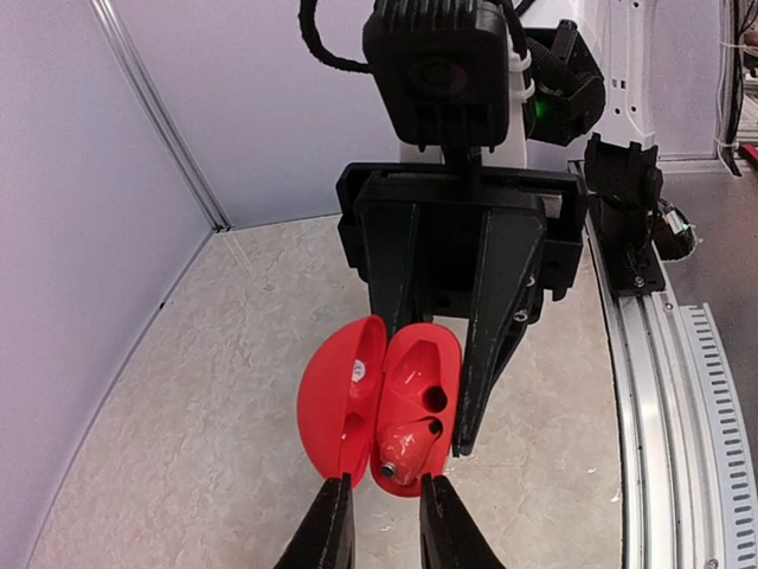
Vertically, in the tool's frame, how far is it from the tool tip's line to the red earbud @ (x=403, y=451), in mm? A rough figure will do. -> Up by 5 millimeters
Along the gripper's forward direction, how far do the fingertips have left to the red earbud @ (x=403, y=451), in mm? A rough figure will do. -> 10 millimeters
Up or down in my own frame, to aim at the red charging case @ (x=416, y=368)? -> Up
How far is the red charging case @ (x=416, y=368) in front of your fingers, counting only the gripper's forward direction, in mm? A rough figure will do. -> 31 millimeters
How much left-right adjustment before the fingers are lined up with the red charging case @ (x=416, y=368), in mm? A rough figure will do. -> Right by 9 millimeters
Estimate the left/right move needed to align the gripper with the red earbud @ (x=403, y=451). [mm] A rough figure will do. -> Right by 5 millimeters
